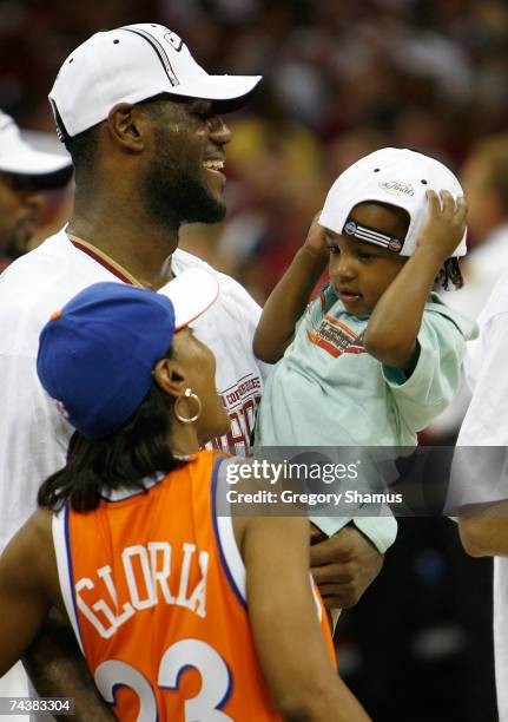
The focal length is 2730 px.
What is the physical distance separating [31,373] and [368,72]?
1264cm

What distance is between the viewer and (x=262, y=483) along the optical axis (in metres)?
4.59

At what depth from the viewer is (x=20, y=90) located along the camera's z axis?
60.8ft

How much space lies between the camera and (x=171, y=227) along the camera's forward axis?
6270mm

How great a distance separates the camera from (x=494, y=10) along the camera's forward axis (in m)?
19.3

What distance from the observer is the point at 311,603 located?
4.43m

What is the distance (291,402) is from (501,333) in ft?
2.03

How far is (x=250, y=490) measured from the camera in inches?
179

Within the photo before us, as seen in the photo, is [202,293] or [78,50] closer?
[202,293]

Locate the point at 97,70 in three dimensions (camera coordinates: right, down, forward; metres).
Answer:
(-0.35, -0.66, 6.15)

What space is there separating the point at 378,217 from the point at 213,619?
1477 millimetres

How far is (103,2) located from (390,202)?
1409 cm

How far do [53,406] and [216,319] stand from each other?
0.98 m

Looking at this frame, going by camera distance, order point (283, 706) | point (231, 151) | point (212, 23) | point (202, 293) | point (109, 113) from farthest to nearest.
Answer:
point (212, 23) → point (231, 151) → point (109, 113) → point (202, 293) → point (283, 706)

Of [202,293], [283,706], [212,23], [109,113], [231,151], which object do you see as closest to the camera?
[283,706]

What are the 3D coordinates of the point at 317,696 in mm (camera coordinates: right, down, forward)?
(101, 532, 4320)

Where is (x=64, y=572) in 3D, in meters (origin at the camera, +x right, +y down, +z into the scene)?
(-0.32, 0.36, 4.65)

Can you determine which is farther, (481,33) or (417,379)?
(481,33)

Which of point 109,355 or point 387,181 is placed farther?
point 387,181

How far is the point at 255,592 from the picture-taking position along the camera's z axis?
4.40 meters

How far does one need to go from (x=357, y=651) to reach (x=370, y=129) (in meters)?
5.61

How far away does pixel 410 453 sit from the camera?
604 cm

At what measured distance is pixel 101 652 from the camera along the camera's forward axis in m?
4.74
